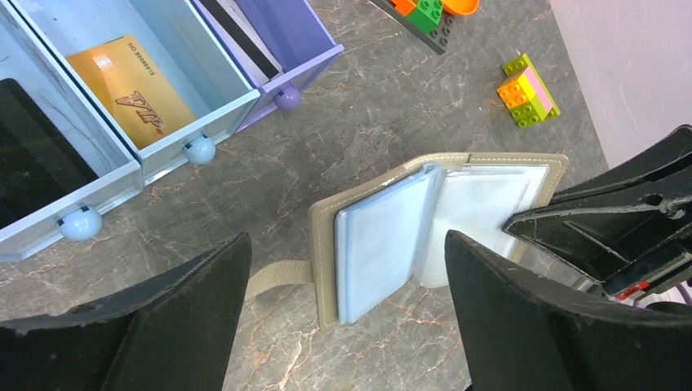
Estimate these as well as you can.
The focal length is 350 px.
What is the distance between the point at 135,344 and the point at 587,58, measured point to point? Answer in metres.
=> Best guess: 0.728 m.
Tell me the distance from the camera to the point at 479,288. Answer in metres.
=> Its depth is about 0.109 m.
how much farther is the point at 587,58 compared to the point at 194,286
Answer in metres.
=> Something like 0.492 m.
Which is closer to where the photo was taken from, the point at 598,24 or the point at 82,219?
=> It's the point at 82,219.
